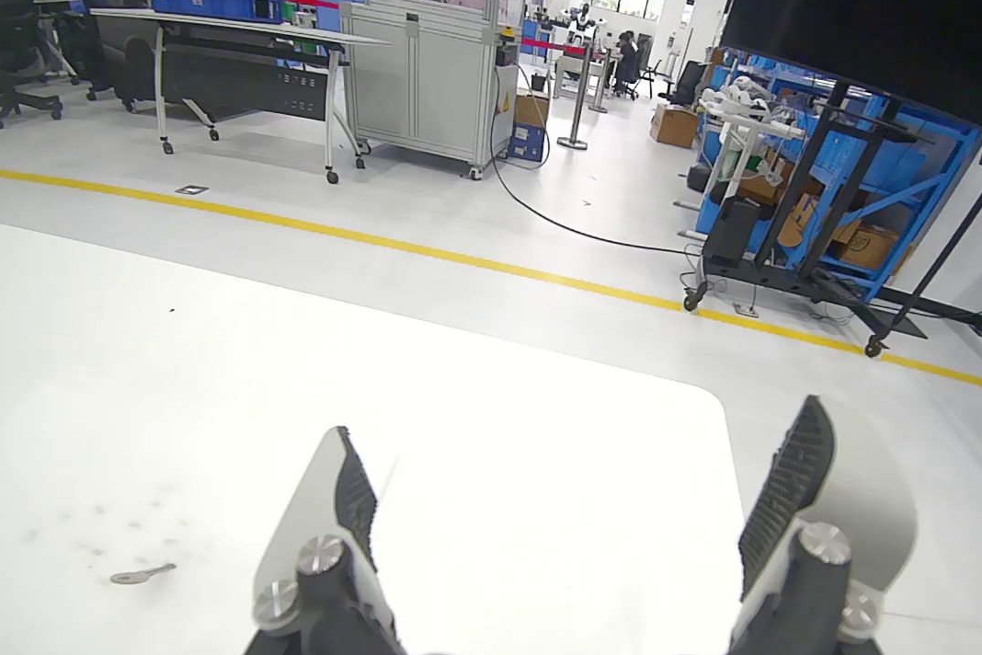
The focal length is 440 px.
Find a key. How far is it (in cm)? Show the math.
Position in the image: (142, 573)
Endpoints: (111, 582), (174, 569)
Apparent size = √((174 − 111)² + (582 − 569)²) = 64 px
Real size ≈ 3.7 cm
Distance = focal length × real size ÷ apparent size = 440 × 3.7 ÷ 64 = 25.4 cm
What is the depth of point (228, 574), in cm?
26.0
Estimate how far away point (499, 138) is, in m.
3.414
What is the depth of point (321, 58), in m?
2.394
